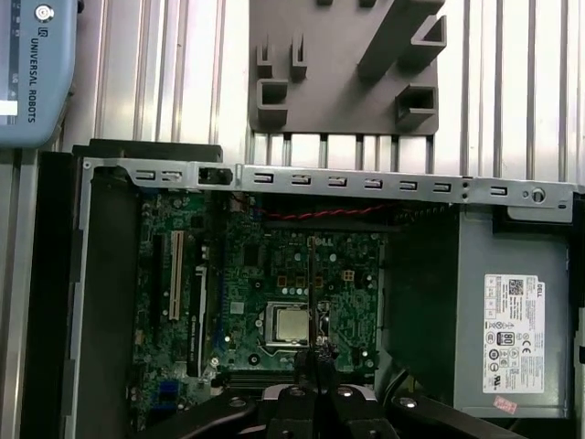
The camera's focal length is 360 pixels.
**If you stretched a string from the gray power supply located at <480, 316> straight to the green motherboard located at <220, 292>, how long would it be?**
Close to 22.0 cm.

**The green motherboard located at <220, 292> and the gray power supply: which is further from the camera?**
That would be the green motherboard.

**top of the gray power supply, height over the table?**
It reaches 16.1 cm.

